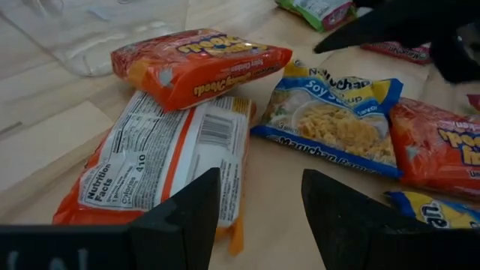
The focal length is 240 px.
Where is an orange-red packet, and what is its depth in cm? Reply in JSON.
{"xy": [199, 64], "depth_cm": 19.5}
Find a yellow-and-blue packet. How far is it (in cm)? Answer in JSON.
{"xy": [338, 123], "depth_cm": 23.1}
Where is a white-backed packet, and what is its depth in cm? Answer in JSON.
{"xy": [166, 162], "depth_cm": 16.6}
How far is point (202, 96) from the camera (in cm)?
20.3
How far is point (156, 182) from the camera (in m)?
0.16
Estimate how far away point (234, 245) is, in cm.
16.8
